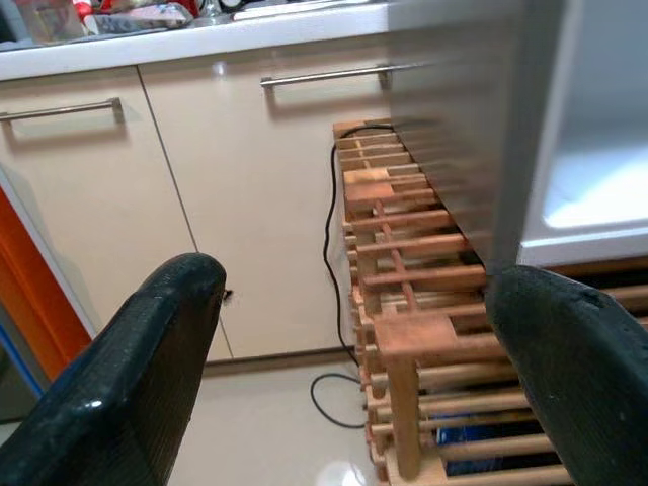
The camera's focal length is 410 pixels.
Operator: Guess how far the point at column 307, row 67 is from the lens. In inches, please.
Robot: Approximately 24.8in
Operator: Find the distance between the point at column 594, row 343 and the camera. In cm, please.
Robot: Approximately 6.7cm
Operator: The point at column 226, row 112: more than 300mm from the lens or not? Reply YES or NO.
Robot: YES
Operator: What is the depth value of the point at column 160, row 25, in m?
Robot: Approximately 0.627m
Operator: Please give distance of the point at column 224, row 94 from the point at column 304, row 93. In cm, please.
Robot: Approximately 12.8cm
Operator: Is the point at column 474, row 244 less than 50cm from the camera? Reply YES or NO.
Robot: YES
